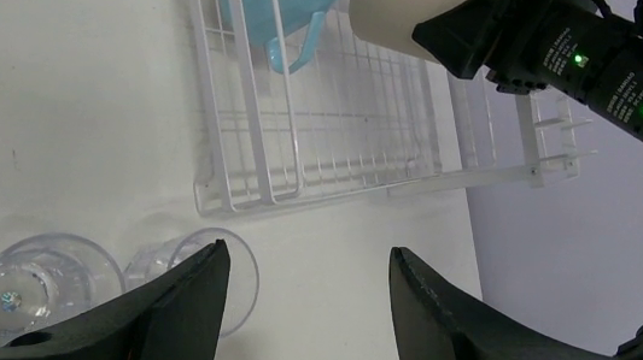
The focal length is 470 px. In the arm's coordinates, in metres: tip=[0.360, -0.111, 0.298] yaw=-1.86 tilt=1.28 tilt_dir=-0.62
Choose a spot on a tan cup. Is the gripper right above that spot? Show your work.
Tan cup: at (395, 4)
Going straight down, the gripper lands at: (25, 286)
Gap right in the picture: about 0.204 m
Gap up in the picture: about 0.256 m
Picture right, in the arm's axes = (cos(yaw), sin(yaw)) = (cos(-1.86), sin(-1.86)) = (-0.285, -0.958)
Picture up, in the arm's axes = (-sin(yaw), cos(yaw)) = (0.958, -0.285)
Move = gap right * picture right + gap up * picture up = 0.204 * (-0.285, -0.958) + 0.256 * (0.958, -0.285) = (0.187, -0.268) m
Goal = tip + move = (0.360, -0.111) + (0.187, -0.268) = (0.547, -0.379) m
Length of the move = sqrt(0.187^2 + (-0.268)^2) = 0.327 m
Lined up (within 0.02 m)? 0.327 >= 0.02, so no
